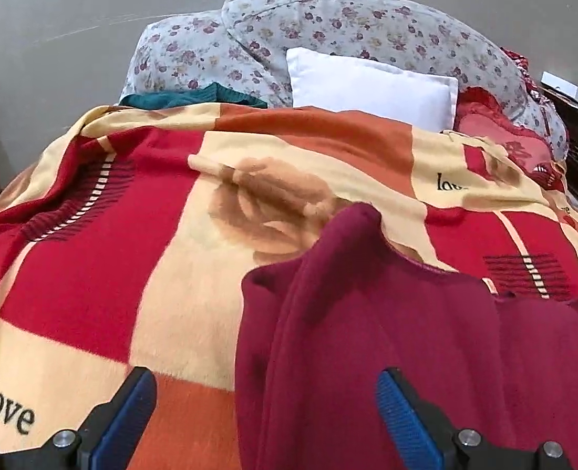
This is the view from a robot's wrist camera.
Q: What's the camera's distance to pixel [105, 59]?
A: 89.5 cm.
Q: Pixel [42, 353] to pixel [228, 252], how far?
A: 14.6 cm.
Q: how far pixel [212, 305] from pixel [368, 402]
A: 10.5 cm.
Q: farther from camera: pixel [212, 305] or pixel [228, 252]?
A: Pixel [228, 252].
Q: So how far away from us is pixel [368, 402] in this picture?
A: 12.6 cm.
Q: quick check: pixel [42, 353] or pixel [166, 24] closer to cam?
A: Pixel [42, 353].
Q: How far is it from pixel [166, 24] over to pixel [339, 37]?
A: 42.8 cm.
